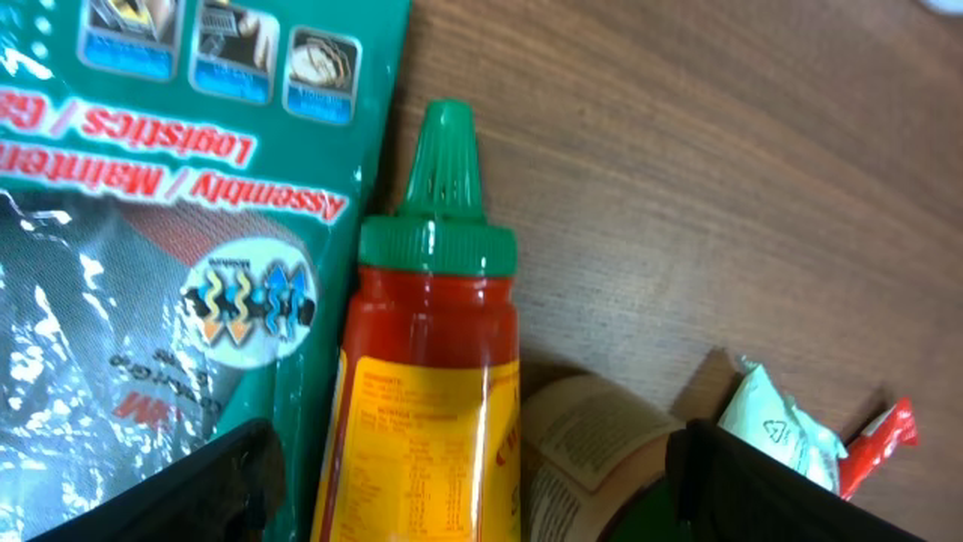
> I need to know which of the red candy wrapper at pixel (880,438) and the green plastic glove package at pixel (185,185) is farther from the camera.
the red candy wrapper
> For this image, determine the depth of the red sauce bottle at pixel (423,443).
10.9 centimeters
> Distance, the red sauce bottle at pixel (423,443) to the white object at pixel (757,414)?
15.2 centimeters
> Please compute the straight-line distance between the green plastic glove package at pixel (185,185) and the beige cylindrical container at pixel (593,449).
11.9 centimeters
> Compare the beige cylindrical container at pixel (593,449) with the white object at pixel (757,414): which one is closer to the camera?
the beige cylindrical container
